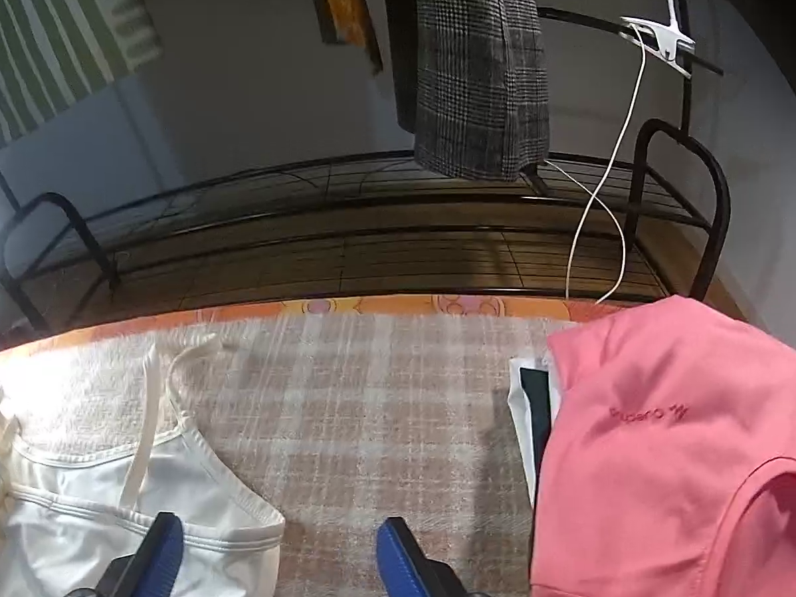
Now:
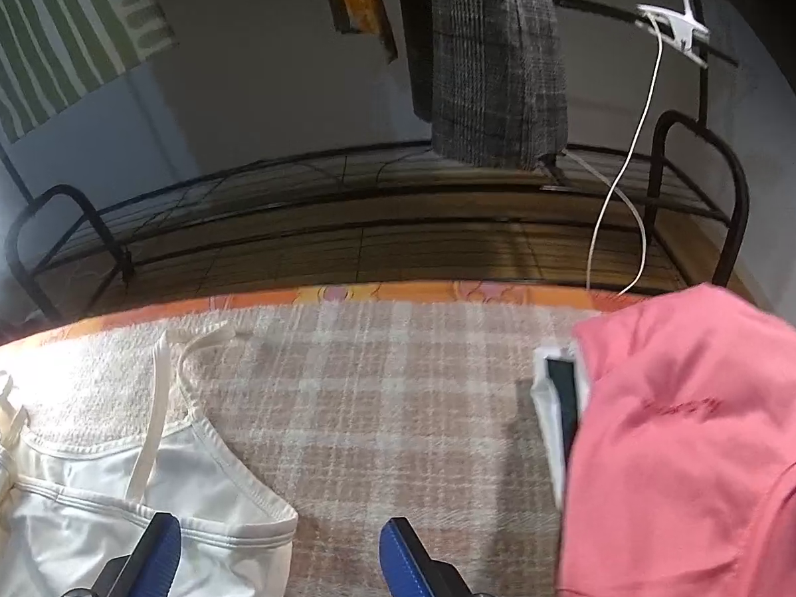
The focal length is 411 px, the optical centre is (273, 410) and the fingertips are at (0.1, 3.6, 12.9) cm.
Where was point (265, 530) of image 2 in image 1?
[255, 533]
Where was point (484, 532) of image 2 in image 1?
[462, 533]
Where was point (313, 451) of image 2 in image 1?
[299, 459]
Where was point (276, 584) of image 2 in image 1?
[266, 585]
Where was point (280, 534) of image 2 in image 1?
[269, 537]
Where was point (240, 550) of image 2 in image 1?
[232, 553]
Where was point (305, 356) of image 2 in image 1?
[290, 368]
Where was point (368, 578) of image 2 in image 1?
[352, 578]
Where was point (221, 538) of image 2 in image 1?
[213, 542]
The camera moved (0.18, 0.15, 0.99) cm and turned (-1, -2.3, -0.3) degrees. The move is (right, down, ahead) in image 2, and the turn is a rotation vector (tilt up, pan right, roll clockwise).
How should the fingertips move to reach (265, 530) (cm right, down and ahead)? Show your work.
Same point in image 1: (255, 533)
Lens distortion: small
Without the rotation = (255, 533) rotated by (1, 2.3, 0.3) degrees = (271, 525)
Parallax in x = 271 - 265 = 6 px, too small to triangulate
Depth by eye ≈ 15.6 cm
Right of the camera = (x - centre x) · depth / focal length = (265 - 273) · 15.6 / 411 = -0.3 cm
Down from the camera = (y - centre y) · depth / focal length = (530 - 410) · 15.6 / 411 = 4.6 cm
Offset = (right, down, depth) - fingertips = (-0.3, 4.6, 15.6) - (0.1, 3.6, 12.9) = (-0.4, 1.0, 2.7) cm
Between the fingers? no
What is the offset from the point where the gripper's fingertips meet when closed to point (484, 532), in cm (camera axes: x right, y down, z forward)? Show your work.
Same point in image 1: (462, 533)
Lens distortion: too large to triangulate
Depth by eye ≈ 14.9 cm
Right of the camera ≈ 8.8 cm
Down from the camera ≈ 5.0 cm
Offset = (right, down, depth) - fingertips = (8.8, 5.0, 14.9) - (0.1, 3.6, 12.9) = (8.7, 1.4, 2.0) cm
Between the fingers? no
